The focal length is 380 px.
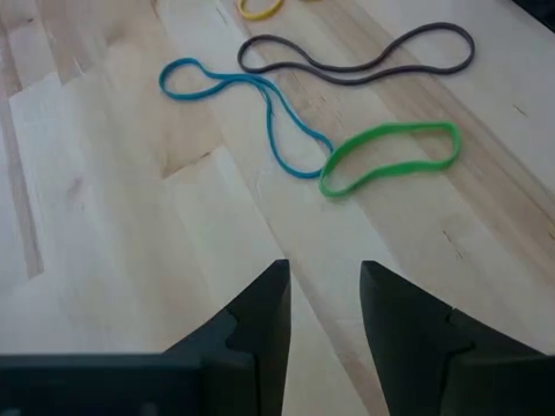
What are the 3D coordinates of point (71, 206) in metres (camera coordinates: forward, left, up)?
(0.240, 0.130, 0.001)

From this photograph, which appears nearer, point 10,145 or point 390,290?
point 390,290

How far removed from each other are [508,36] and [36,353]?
316mm

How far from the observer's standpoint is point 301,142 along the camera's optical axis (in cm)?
21.3

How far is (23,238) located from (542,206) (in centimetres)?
29.3

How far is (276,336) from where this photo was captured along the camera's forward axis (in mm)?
74

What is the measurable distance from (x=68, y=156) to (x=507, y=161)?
0.867 ft

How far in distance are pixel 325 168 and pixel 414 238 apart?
5.9 cm

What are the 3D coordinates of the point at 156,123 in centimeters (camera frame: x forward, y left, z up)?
(24.6, 7.8, 5.5)

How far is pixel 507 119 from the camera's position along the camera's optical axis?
186 millimetres

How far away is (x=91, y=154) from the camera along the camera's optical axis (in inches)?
9.89

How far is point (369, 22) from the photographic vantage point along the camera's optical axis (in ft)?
0.758

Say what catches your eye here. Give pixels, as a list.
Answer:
- dark brown band (357, 68)
- green band (387, 156)
- blue band (250, 79)
- yellow band (260, 10)

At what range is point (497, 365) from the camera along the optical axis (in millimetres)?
45

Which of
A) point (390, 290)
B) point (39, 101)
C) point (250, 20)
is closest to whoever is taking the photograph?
point (390, 290)

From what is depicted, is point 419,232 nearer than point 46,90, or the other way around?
point 419,232

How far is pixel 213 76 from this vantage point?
247mm

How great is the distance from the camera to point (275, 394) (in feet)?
0.251
